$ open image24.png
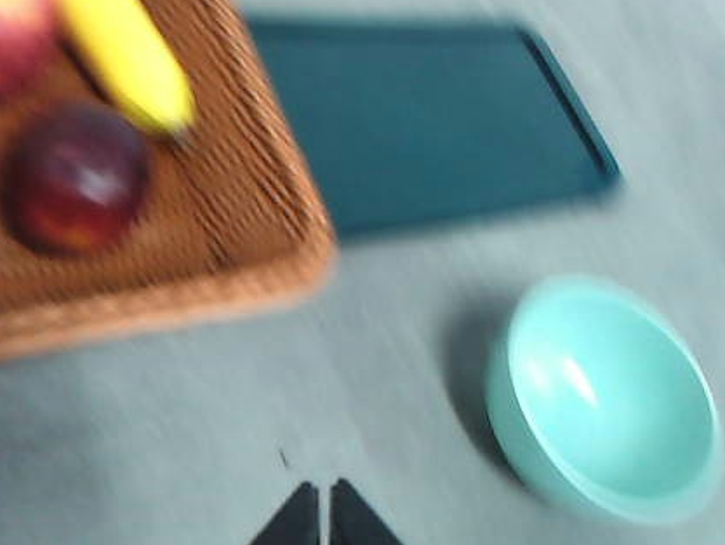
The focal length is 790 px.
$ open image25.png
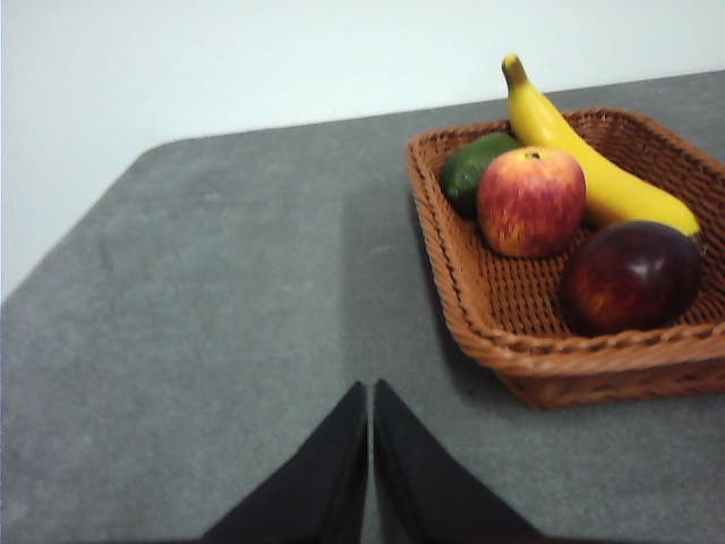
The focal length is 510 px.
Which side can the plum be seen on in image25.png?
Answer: right
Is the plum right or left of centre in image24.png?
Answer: left
